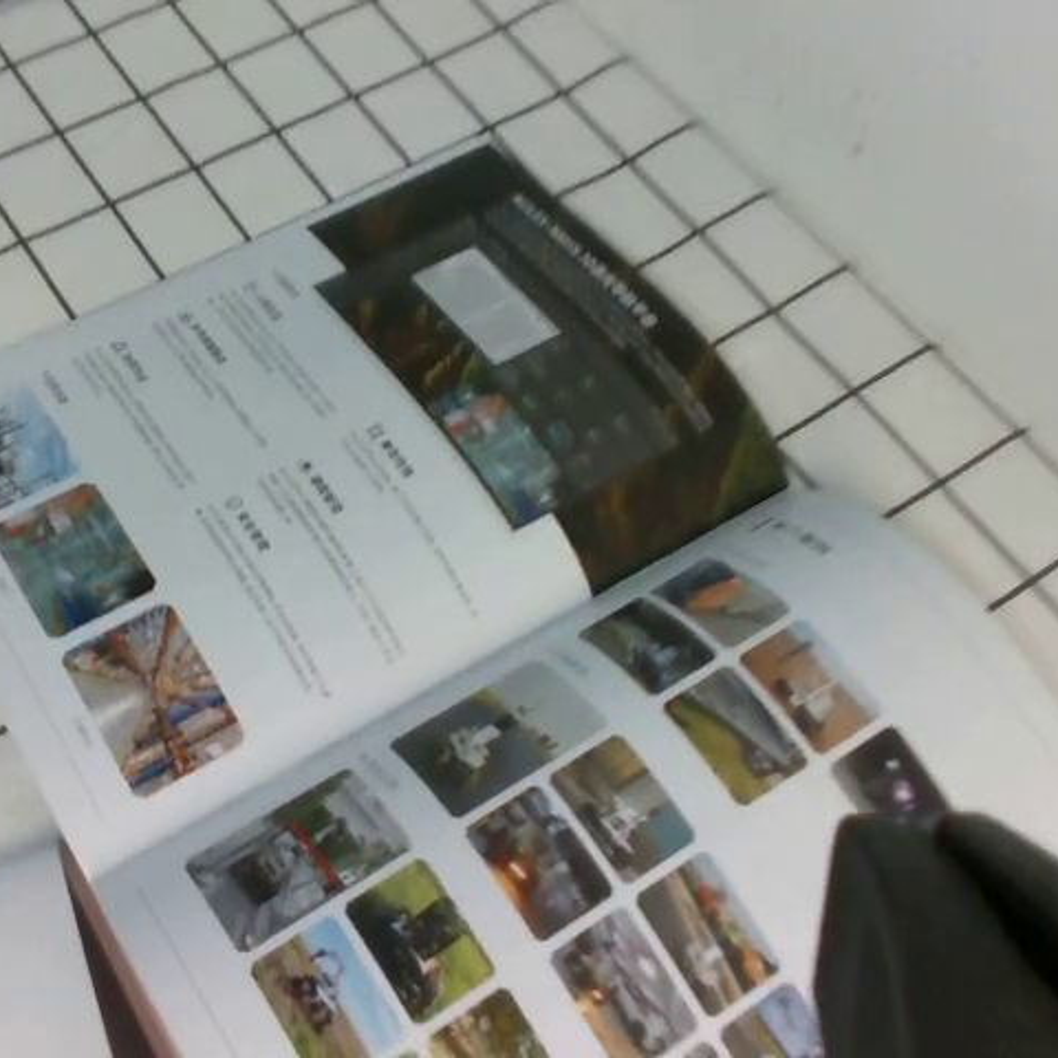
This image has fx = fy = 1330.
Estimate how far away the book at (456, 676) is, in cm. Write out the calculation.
Real span ≈ 29.8 cm
Opposite edges: (80, 866), (818, 494)
Apparent span = sqrt((818 - 80)^2 + (866 - 494)^2) = 826 px
Distance from the camera = focal length * real span / apparent span = 1330 * 29.8 / 826 = 48.0 cm
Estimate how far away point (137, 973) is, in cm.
39.2
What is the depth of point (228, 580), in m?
0.47
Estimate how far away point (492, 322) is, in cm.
53.5
